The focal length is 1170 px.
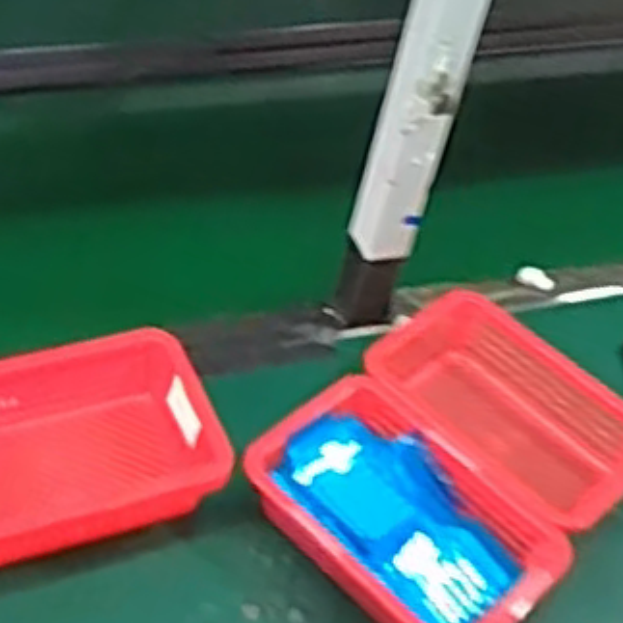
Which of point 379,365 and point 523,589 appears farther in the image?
point 379,365

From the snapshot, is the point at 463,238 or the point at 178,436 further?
the point at 463,238

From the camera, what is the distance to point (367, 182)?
3.299ft

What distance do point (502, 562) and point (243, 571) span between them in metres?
0.197

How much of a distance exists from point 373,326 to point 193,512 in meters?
0.273

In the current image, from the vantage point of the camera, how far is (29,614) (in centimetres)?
85.4

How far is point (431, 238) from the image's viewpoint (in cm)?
163.9

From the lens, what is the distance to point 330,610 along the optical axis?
911mm

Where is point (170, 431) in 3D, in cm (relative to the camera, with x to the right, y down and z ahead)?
(-11.4, 9.5, 94.7)

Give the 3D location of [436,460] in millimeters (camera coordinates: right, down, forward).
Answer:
(98, 116, 964)

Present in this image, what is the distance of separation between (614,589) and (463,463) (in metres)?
0.201

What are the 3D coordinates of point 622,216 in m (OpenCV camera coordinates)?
(0.416, -0.131, 1.622)

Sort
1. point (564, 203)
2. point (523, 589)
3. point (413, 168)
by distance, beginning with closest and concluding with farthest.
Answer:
point (523, 589) → point (413, 168) → point (564, 203)

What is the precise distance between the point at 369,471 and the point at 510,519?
0.366ft

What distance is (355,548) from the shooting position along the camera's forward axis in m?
0.916

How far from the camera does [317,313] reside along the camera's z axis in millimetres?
1109

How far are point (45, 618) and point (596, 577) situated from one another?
18.67 inches

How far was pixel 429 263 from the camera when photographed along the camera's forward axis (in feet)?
5.370

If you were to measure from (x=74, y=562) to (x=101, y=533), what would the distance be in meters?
0.029

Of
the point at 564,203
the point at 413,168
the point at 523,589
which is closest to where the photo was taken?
the point at 523,589

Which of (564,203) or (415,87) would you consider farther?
(564,203)

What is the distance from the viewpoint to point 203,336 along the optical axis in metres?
1.091

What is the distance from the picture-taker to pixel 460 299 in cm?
108.7
